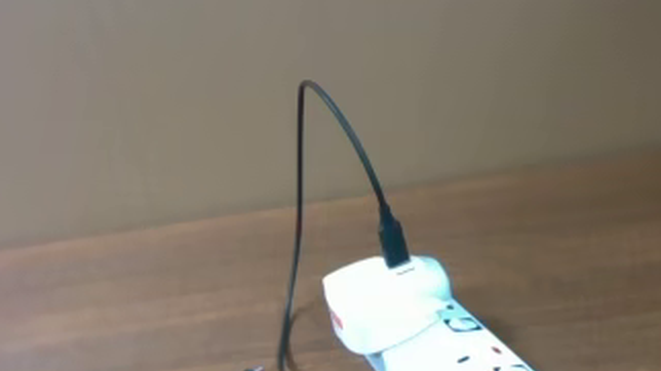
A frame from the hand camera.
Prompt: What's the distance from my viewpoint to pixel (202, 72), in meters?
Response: approximately 0.608 m

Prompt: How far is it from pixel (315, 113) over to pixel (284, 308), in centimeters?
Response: approximately 20.7 cm

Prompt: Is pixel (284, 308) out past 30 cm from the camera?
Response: yes

